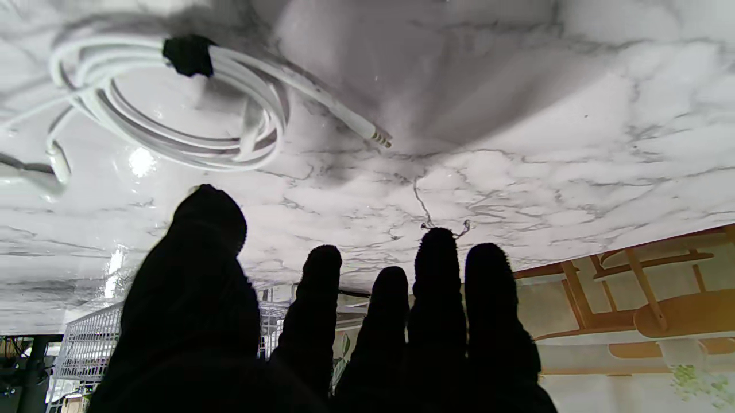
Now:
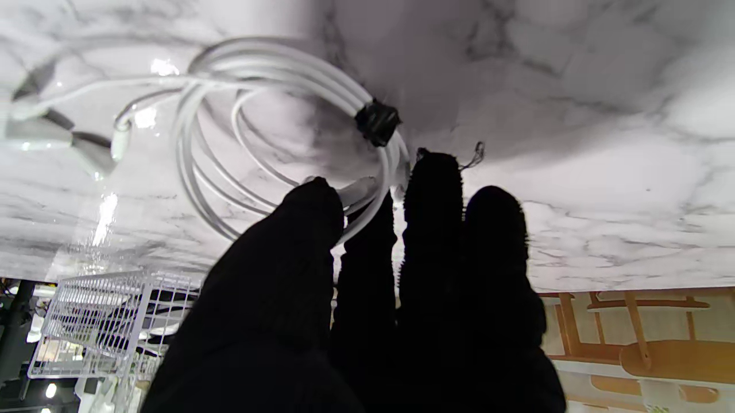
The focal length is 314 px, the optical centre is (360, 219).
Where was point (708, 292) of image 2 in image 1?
[708, 241]
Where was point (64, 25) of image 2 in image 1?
[10, 22]
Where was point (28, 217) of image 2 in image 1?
[22, 251]
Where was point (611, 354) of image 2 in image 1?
[625, 320]
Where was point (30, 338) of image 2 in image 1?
[49, 398]
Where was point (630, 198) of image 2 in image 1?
[574, 129]
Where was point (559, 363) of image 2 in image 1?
[575, 338]
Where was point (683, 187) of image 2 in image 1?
[617, 107]
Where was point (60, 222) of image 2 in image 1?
[54, 252]
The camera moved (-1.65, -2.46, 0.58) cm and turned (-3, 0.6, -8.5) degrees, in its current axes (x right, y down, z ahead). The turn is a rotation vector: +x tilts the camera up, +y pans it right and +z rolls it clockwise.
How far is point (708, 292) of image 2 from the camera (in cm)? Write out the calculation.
In image 1: (708, 241)
Lens distortion: too large to triangulate
Estimated depth ≈ 47.3 cm
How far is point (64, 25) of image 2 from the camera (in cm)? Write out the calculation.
In image 1: (10, 22)
Lens distortion: too large to triangulate
Estimated depth ≈ 6.9 cm
